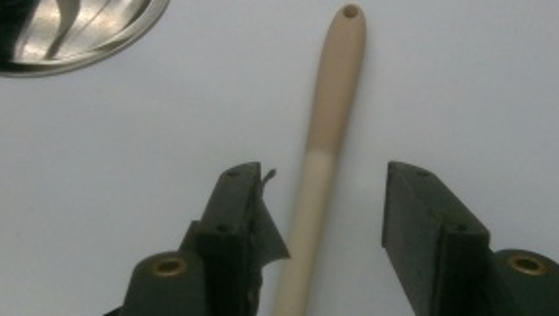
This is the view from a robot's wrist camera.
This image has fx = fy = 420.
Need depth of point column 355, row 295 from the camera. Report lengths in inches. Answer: Around 6.9 inches
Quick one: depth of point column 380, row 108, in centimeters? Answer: Around 23.3 centimeters
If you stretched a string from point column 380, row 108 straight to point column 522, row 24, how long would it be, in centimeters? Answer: Around 12.1 centimeters
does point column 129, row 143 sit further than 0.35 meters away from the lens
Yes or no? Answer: No
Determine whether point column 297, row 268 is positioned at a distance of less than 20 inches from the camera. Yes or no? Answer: Yes
